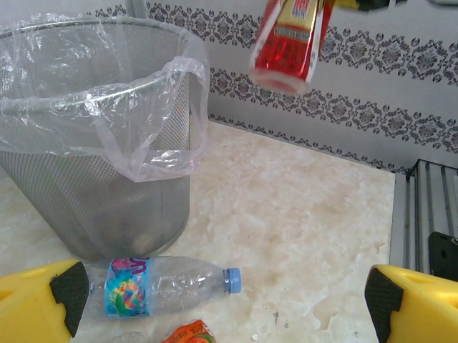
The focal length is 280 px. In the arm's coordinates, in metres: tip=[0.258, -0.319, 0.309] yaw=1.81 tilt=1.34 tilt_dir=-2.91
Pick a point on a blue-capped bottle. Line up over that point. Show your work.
Blue-capped bottle: pixel (165, 286)
Where the gripper would land: below the image
Offset right in the image ≈ -0.067 m
Offset up in the image ≈ 0.122 m
Image right, in the arm's axes = (cos(yaw), sin(yaw)) = (cos(1.81), sin(1.81)) = (-0.237, 0.972)
Image up, in the arm's axes = (-sin(yaw), cos(yaw)) = (-0.972, -0.237)
Move = offset right × image right + offset up × image up = -0.067 × (-0.237, 0.972) + 0.122 × (-0.972, -0.237) = (-0.103, -0.094) m
New position = tip + move = (0.258, -0.319) + (-0.103, -0.094) = (0.155, -0.413) m
Length of the move = √((-0.103)² + (-0.094)²) = 0.139 m
Lined up already (within 0.02 m)? 0.139 ≥ 0.02, so no
